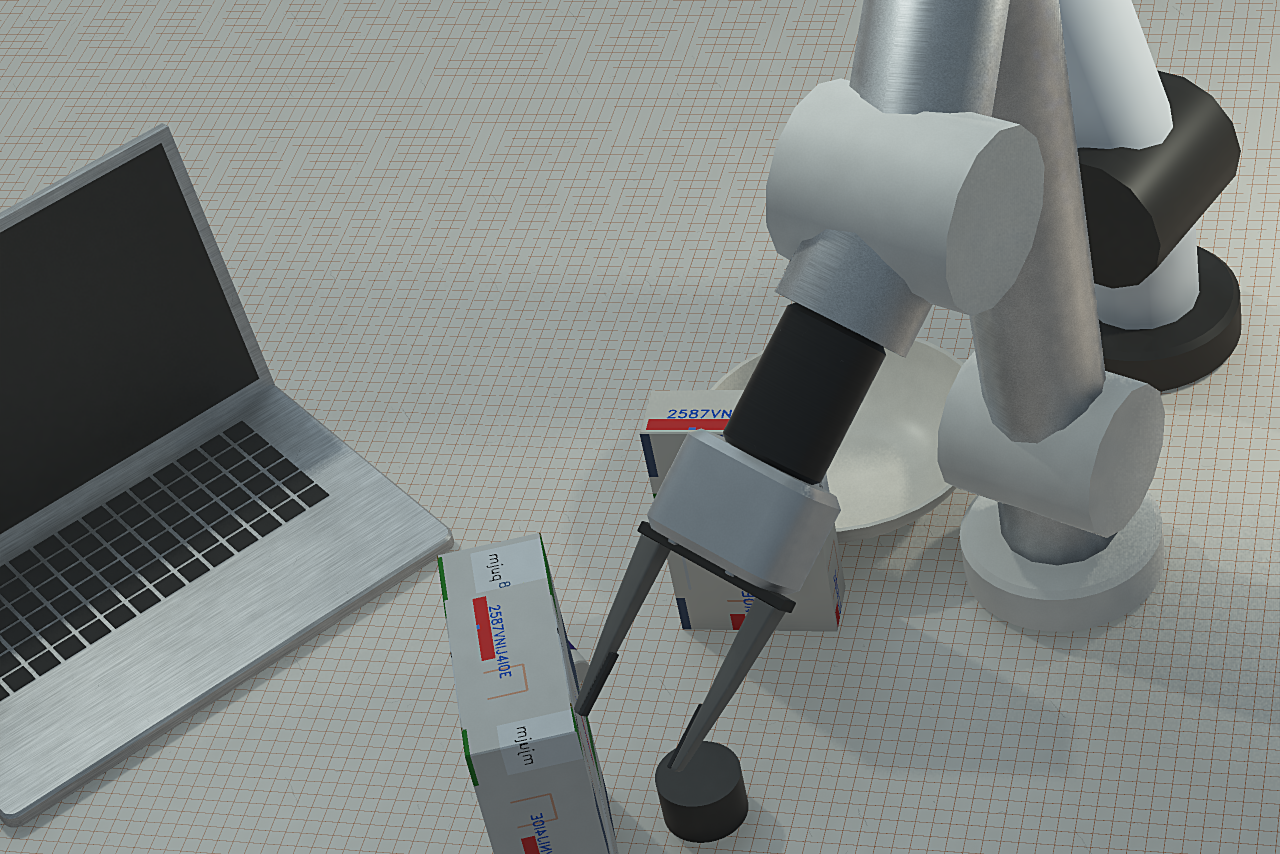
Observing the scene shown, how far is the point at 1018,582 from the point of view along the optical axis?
180.9 cm

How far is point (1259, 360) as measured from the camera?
77.73 inches

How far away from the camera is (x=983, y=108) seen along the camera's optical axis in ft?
4.783

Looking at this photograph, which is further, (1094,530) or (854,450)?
(854,450)

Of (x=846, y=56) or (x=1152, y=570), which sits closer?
(x=1152, y=570)

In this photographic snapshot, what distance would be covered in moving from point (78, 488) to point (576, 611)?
374 millimetres

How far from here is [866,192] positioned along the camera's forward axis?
4.688ft

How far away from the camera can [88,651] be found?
193.3cm

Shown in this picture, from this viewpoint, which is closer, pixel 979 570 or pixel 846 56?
pixel 979 570

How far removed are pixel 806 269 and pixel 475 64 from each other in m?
0.983

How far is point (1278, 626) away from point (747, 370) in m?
0.394

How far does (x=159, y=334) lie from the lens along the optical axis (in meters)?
2.044

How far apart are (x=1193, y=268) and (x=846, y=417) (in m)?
0.568

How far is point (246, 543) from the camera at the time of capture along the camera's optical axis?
6.509ft

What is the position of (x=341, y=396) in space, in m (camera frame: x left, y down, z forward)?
(0.207, -0.021, 2.103)

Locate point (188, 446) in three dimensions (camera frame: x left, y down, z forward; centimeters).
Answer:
(30.8, 1.3, 207.0)

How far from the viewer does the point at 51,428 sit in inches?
79.47
